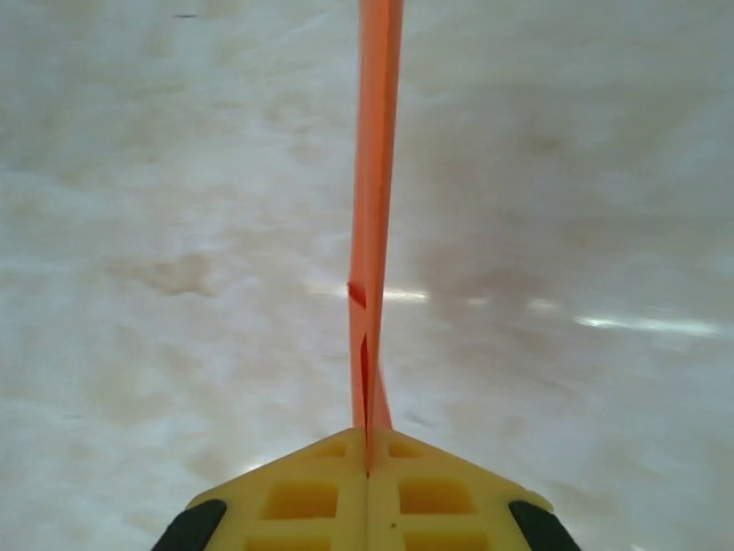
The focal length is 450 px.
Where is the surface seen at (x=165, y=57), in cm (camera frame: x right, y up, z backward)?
(-12.4, 13.6, -27.4)

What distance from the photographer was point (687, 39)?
0.202 metres

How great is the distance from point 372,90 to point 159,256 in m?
0.160

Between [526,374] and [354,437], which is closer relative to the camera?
[354,437]

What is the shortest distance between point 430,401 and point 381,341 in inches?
1.55

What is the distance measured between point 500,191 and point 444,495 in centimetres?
17.9

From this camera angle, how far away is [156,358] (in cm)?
27.3

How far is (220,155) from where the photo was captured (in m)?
0.263

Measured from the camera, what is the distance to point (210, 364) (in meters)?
0.263

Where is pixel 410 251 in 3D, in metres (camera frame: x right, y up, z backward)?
(0.022, 0.015, -0.234)

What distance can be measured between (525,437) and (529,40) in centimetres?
19.4

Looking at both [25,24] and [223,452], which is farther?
[25,24]

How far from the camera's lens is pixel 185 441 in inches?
10.53

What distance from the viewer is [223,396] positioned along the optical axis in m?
0.261

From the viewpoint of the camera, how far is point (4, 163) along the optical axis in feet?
1.006

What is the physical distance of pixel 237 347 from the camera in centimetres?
25.9

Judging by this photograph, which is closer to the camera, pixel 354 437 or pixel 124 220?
pixel 354 437

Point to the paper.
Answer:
[375, 172]
